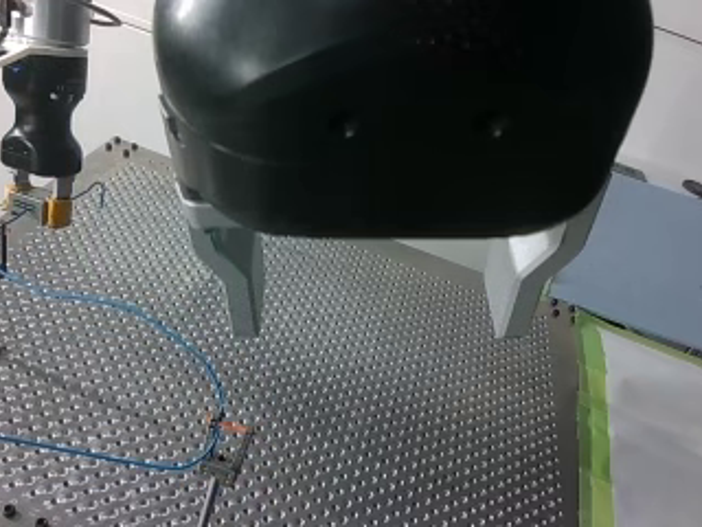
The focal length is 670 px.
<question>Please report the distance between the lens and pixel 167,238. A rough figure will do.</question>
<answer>93 centimeters</answer>
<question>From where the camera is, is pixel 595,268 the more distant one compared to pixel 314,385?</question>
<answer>Yes</answer>
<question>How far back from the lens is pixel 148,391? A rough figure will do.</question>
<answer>71 centimeters</answer>
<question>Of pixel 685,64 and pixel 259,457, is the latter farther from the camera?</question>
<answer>No</answer>
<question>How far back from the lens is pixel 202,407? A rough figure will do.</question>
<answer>71 centimeters</answer>
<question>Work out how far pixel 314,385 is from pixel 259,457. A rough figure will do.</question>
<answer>13 centimeters</answer>
